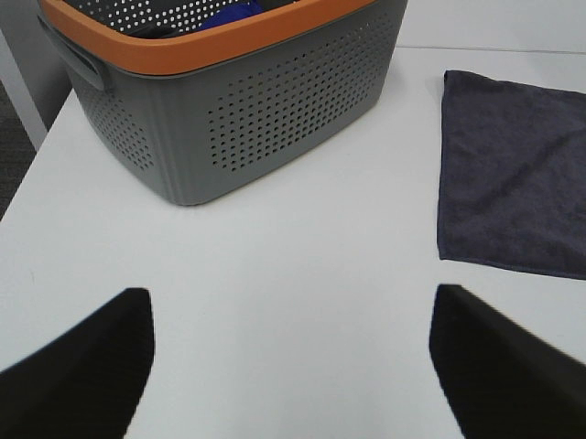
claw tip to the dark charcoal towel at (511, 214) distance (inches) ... 17.0
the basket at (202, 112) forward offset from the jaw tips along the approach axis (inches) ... 11.0
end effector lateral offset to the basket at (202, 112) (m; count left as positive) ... +0.070
